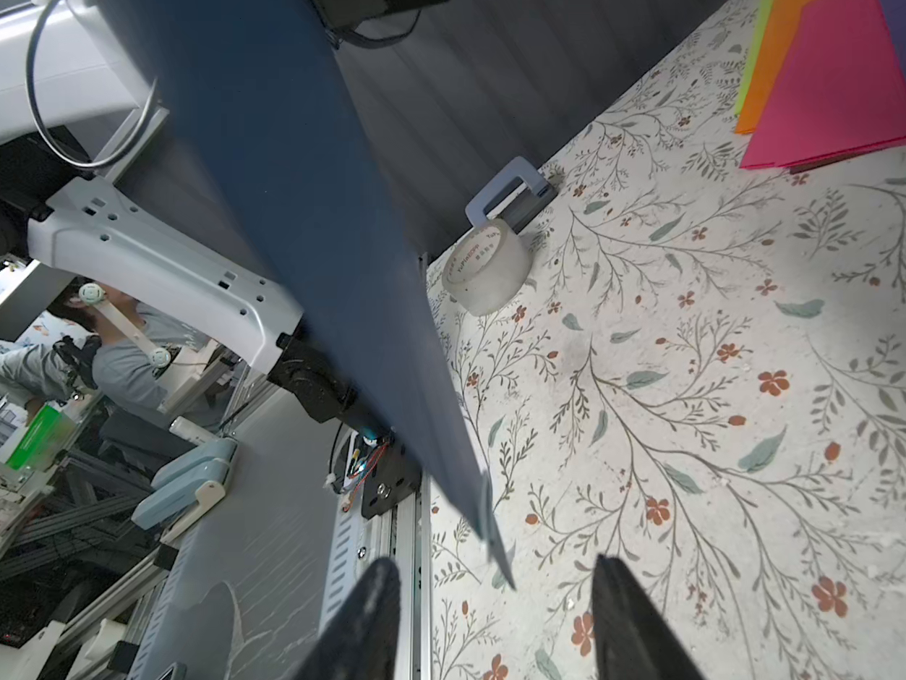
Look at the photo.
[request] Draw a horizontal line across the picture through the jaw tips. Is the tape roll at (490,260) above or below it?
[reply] above
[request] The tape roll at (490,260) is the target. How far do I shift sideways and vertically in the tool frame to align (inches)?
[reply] left: 0.6 inches, down: 3.7 inches
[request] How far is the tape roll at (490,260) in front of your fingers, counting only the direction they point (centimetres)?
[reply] 40.9 centimetres
